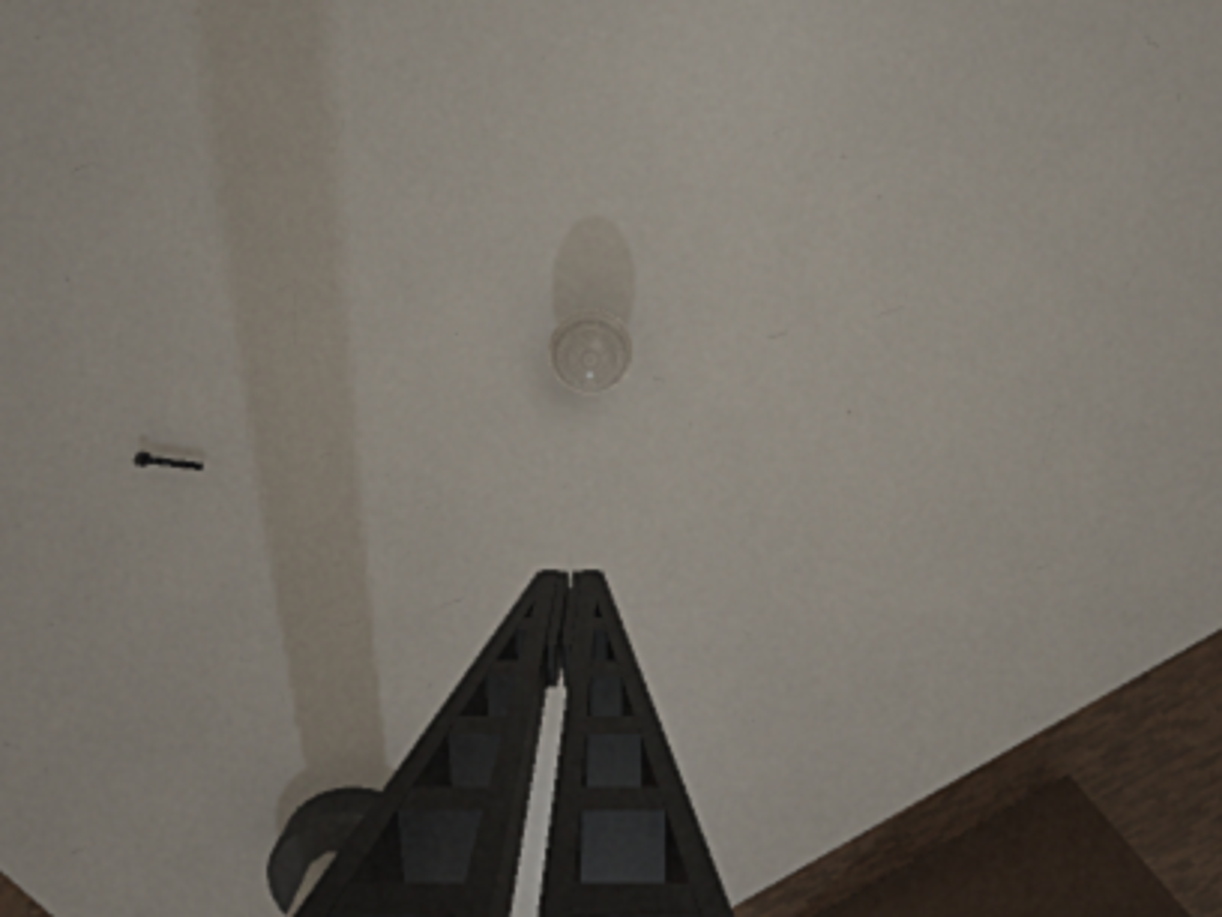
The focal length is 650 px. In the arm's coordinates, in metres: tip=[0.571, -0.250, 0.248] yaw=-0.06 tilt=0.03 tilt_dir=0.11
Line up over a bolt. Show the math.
Bolt: at (169, 462)
Going straight down, the gripper lands at: (589, 379)
Offset right in the image ≈ -0.212 m
Offset up in the image ≈ -0.046 m
Image right, in the arm's axes = (cos(yaw), sin(yaw)) = (cos(-0.06), sin(-0.06)) = (0.998, -0.060)
Image up, in the arm's axes = (-sin(yaw), cos(yaw)) = (0.060, 0.998)
Move = offset right * image right + offset up * image up = -0.212 * (0.998, -0.060) + (-0.046) * (0.060, 0.998) = (-0.214, -0.033) m
New position = tip + move = (0.571, -0.250) + (-0.214, -0.033) = (0.357, -0.283) m
Length of the move = sqrt((-0.214)^2 + (-0.033)^2) = 0.217 m
Lined up before the move (within 0.02 m)? 0.217 >= 0.02, so no
